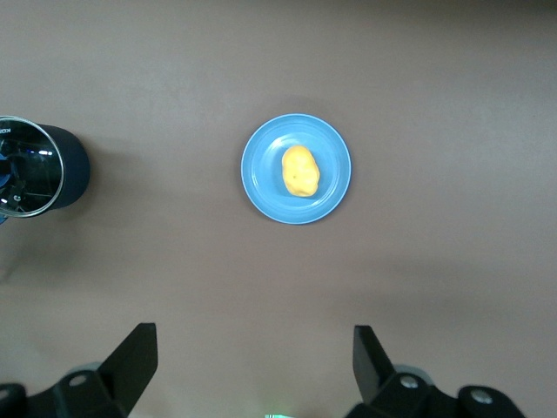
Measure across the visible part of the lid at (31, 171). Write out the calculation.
Real size ≈ 15.9 cm
Edges: (31, 122), (31, 215)
Apparent size = 215 − 122 = 93 px
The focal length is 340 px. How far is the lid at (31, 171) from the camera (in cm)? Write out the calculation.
Distance from the camera = focal length × real size / apparent size = 340 × 15.9 / 93 = 58.1 cm
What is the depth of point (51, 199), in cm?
57.6
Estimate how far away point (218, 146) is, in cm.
62.9
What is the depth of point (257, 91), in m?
0.61
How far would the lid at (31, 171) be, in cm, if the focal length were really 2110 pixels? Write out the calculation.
Distance from the camera = focal length × real size / apparent size = 2110 × 15.9 / 93 = 360.7 cm
